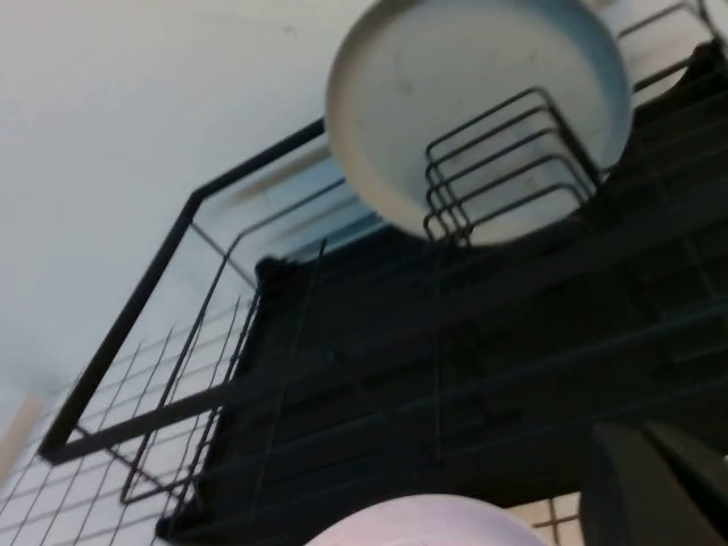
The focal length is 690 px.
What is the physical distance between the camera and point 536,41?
444mm

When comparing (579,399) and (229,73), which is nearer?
(579,399)

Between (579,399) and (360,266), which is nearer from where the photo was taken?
(579,399)

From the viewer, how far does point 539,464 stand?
13.24 inches

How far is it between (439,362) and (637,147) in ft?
0.67

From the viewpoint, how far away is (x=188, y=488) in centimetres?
49.6

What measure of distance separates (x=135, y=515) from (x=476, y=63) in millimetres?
417

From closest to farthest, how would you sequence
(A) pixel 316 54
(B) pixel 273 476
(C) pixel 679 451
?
1. (C) pixel 679 451
2. (B) pixel 273 476
3. (A) pixel 316 54

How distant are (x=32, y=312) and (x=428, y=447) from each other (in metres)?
0.63

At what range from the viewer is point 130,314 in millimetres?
529

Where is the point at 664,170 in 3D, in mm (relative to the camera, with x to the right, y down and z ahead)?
(198, -71, 444)

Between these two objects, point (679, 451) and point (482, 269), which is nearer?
point (679, 451)

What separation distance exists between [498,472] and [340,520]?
0.09 m

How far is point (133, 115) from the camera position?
2.086 feet

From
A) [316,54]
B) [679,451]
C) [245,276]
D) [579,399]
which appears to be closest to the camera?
[679,451]

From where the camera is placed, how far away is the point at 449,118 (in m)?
0.48

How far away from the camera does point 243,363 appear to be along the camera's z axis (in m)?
0.59

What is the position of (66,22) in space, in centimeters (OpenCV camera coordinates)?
(-24.5, -22.1, 59.1)

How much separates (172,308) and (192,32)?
0.33 metres

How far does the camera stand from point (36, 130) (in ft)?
2.18

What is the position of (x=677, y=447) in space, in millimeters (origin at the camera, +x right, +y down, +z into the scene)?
(47, 24, 101)

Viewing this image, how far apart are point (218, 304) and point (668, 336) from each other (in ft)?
1.64

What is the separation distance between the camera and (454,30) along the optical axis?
455 millimetres
